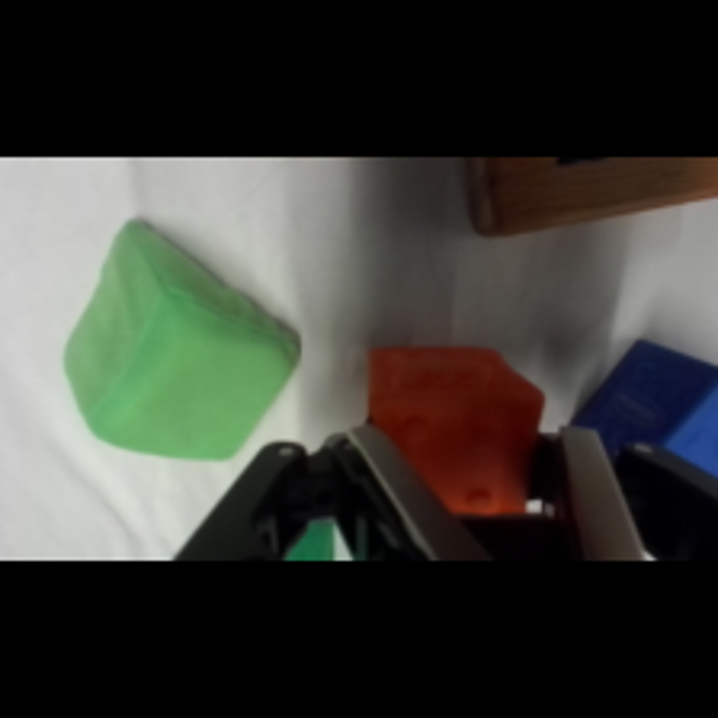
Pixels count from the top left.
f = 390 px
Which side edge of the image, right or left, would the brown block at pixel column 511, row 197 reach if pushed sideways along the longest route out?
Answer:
Left
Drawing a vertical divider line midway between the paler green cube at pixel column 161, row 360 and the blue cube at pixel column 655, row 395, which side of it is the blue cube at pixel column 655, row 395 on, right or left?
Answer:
Right
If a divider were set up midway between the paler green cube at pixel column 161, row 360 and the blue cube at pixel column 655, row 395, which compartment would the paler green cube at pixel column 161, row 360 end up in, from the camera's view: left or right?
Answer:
Left
